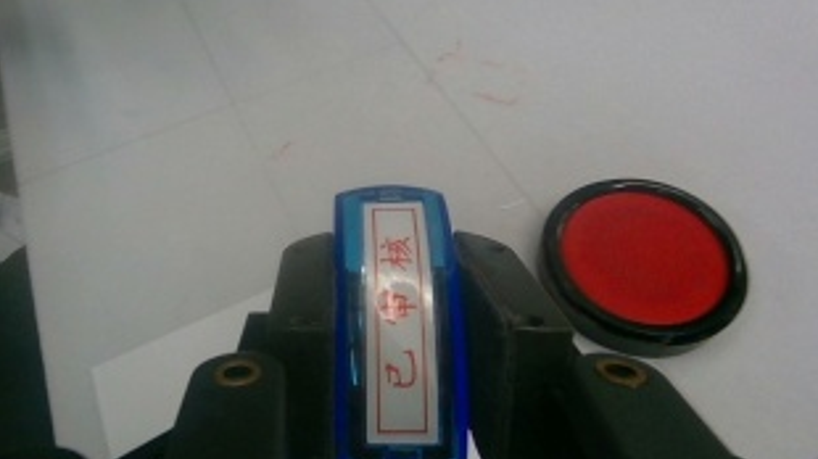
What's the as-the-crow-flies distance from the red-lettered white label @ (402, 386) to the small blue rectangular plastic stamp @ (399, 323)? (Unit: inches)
about 0.4 inches
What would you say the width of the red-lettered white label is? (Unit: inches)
about 0.4 inches
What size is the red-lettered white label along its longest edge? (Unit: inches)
about 1.5 inches
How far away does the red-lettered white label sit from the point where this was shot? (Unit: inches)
about 3.4 inches
